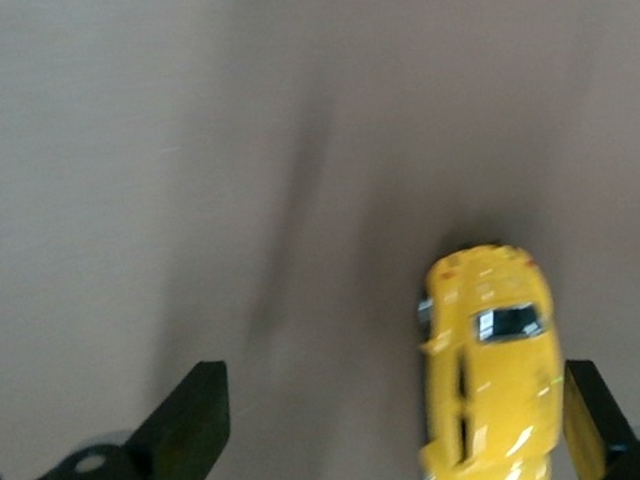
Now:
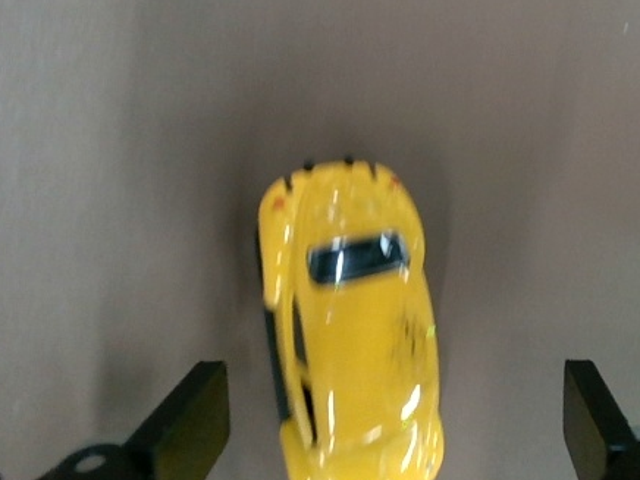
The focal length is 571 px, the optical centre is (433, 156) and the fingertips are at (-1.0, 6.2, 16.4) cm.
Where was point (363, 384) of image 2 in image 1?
[508, 418]
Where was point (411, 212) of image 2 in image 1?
[545, 288]
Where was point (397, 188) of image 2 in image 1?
[534, 268]
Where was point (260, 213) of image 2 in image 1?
[429, 280]
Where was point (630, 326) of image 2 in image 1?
out of view
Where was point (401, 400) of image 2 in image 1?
[533, 434]
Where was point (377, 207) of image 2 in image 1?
[521, 282]
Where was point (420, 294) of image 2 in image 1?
[551, 353]
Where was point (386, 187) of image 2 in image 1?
[527, 267]
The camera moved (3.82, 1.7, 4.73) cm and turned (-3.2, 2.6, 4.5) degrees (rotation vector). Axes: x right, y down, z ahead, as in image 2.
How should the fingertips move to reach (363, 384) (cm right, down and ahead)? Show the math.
Match in image 1: (508, 418)
Lens distortion: small
Corrected for the turn = (508, 418) rotated by (3.2, -2.6, -4.5) degrees = (499, 374)
Parallax in x = 499 - 363 = 136 px
Pixels from centre = 499 - 433 = 66 px
Depth = (focal length * move right - pixels from centre * move ahead) / parallax = (571 * 3.82 - 66 * 4.73) / 136 = (2181.22 - 312.18) / 136 = 1869.04 / 136 = 13.7 cm
Right of the camera = (x - centre x) * depth / focal length = (363 - 433) * 13.7 / 571 = -1.7 cm
Down from the camera = (y - centre y) * depth / focal length = (384 - 156) * 13.7 / 571 = 5.5 cm
Offset = (right, down, depth) - fingertips = (-1.7, 5.5, 13.7) - (-1.0, 6.2, 16.4) = (-0.7, -0.7, -2.7) cm
If I closed now, would that point be between the fingertips? maybe
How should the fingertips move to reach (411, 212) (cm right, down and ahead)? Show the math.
Match in image 1: (545, 288)
Lens distortion: small
Corrected for the turn = (545, 288) rotated by (3.2, -2.6, -4.5) degrees = (526, 246)
Parallax in x = 526 - 411 = 115 px
Pixels from centre = 526 - 433 = 93 px
Depth = (focal length * move right - pixels from centre * move ahead) / parallax = (571 * 3.82 - 93 * 4.73) / 115 = (2181.22 - 439.89) / 115 = 1741.33 / 115 = 15.1 cm
Right of the camera = (x - centre x) * depth / focal length = (411 - 433) * 15.1 / 571 = -0.6 cm
Down from the camera = (y - centre y) * depth / focal length = (212 - 156) * 15.1 / 571 = 1.5 cm
Offset = (right, down, depth) - fingertips = (-0.6, 1.5, 15.1) - (-1.0, 6.2, 16.4) = (0.4, -4.7, -1.3) cm
If I closed now, would that point be between the fingertips? no
